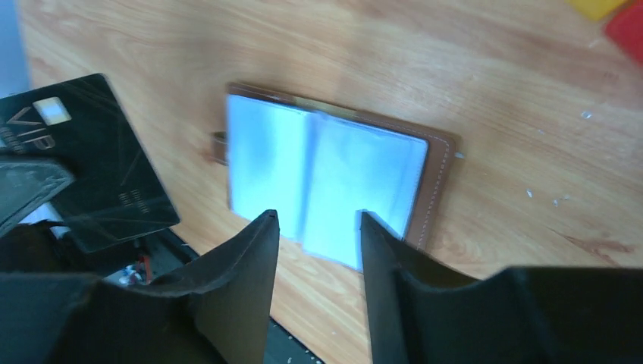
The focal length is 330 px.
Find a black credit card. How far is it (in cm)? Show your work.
Position in the image: (63, 120)
Opposite edges: (40, 88), (121, 241)
Span in pixels = √((121 − 40)² + (241 − 88)²) = 173 px
True span ≈ 8.3 cm
Distance from the camera = focal length × true span ÷ span in pixels = 330 × 8.3 ÷ 173 = 15.8 cm
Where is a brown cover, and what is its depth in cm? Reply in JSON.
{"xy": [440, 155], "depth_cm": 16.9}
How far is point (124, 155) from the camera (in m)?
0.160
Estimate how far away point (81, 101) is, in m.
0.146
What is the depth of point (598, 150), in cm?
13.3
